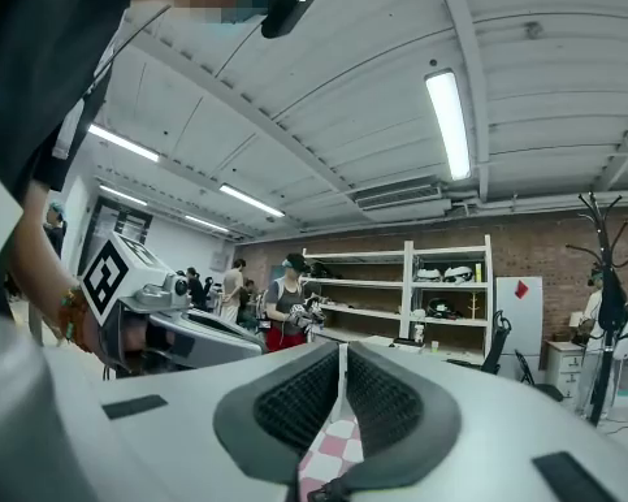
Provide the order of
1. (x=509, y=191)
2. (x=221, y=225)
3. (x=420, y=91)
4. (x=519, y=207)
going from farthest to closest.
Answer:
(x=221, y=225) > (x=509, y=191) > (x=519, y=207) > (x=420, y=91)

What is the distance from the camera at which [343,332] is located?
10.942 feet

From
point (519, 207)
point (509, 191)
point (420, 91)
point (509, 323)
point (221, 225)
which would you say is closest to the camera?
point (509, 323)

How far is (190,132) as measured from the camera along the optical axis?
2.303m

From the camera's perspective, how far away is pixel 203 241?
6.253 meters

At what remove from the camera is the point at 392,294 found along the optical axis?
3068mm

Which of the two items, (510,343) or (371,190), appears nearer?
(510,343)

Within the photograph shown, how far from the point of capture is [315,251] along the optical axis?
15.490 feet

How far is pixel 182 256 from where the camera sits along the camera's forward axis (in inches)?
230.38

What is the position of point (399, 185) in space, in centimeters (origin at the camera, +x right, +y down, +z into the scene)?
(121.8, -95.6, 257.6)

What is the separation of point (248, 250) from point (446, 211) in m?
6.340

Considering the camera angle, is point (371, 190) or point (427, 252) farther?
point (371, 190)

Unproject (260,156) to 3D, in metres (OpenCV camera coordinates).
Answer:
(-0.801, -1.355, 2.707)

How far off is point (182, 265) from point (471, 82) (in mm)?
7438

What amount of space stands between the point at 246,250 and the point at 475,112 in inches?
289.85

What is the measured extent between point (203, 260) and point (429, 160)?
675.8 centimetres

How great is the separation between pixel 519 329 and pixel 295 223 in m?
4.759

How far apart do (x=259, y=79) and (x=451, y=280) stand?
3.038m

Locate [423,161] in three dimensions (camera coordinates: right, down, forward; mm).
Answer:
(1356, -1143, 2120)

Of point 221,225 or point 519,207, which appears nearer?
point 519,207

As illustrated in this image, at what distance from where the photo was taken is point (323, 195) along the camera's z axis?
342.4 cm

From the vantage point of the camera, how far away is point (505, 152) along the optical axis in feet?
4.898

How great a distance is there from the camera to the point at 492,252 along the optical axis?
2.164 metres
